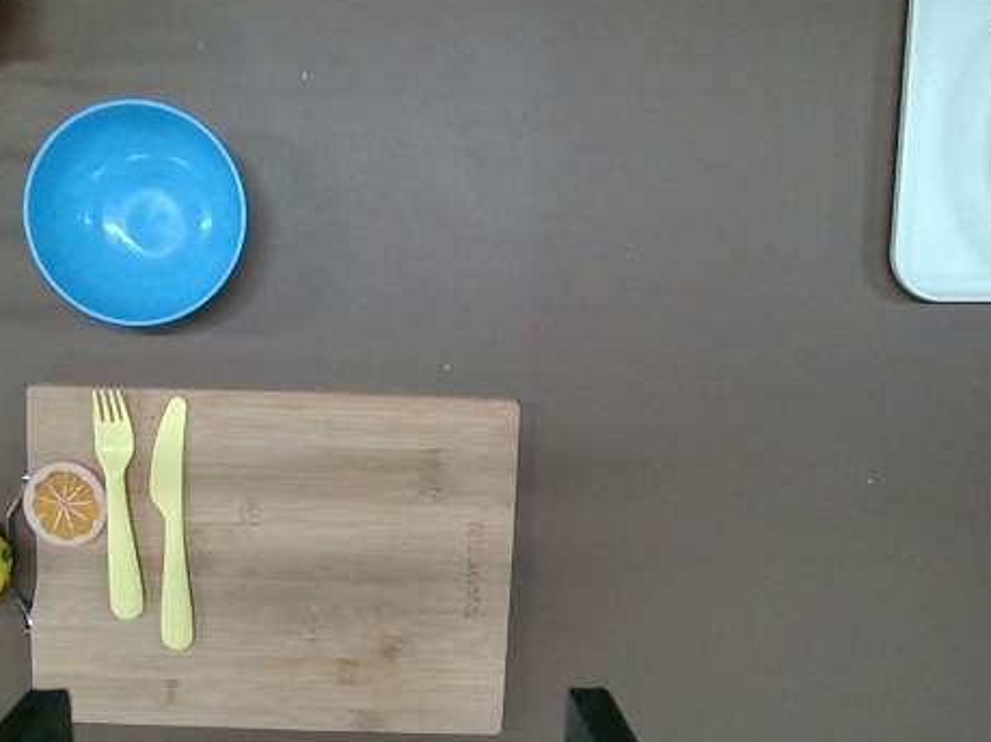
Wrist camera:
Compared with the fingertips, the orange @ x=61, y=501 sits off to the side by 20.1 centimetres left.
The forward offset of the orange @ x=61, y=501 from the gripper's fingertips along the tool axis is 39.5 centimetres.
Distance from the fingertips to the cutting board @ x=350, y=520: 40.5 centimetres.
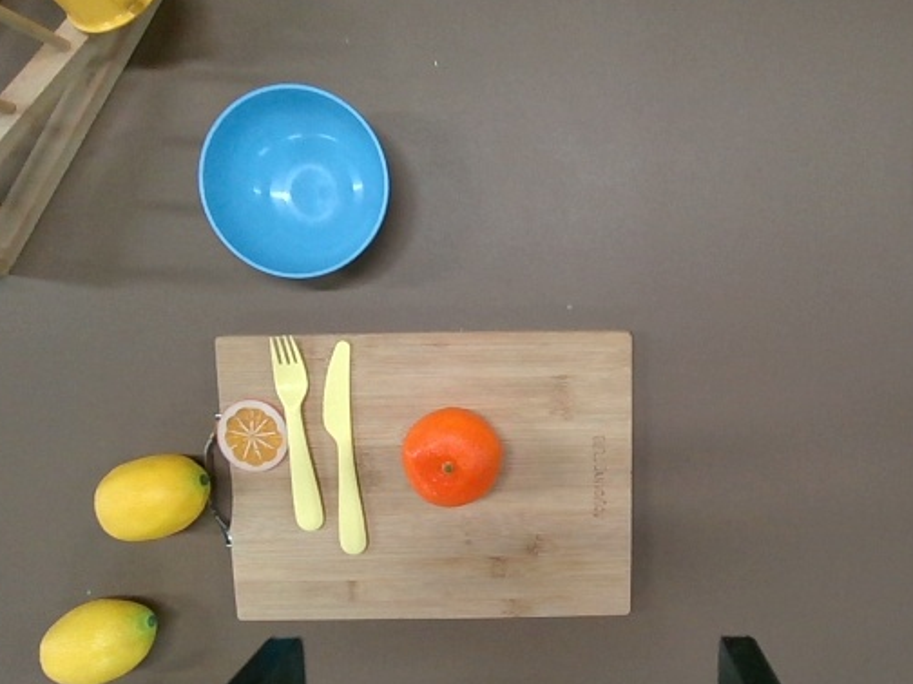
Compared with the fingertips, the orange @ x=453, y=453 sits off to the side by 6.7 centimetres left.
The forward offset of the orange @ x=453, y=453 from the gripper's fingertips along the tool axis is 35.0 centimetres.
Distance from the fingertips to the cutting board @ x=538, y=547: 42.0 centimetres.
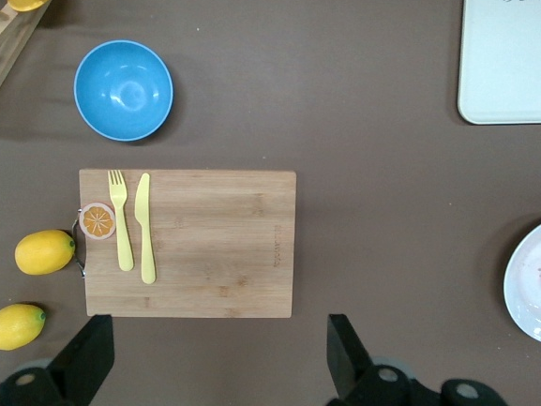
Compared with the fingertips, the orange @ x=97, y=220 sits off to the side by 21.4 centimetres left.
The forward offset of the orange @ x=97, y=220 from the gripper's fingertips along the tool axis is 39.1 centimetres.
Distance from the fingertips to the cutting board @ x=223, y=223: 39.9 centimetres.
